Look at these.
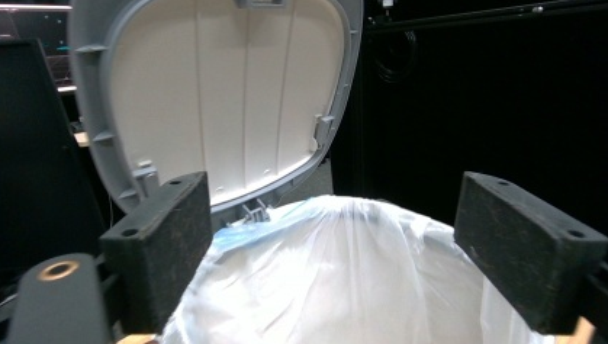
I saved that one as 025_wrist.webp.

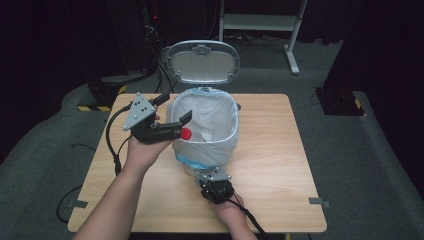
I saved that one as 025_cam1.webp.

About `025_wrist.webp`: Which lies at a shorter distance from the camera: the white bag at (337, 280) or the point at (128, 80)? the point at (128, 80)
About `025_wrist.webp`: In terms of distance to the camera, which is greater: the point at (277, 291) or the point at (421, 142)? the point at (421, 142)
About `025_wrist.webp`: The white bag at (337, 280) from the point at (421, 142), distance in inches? roughly 43.5 inches
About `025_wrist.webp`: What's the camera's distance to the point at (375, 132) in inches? roughly 56.2 inches
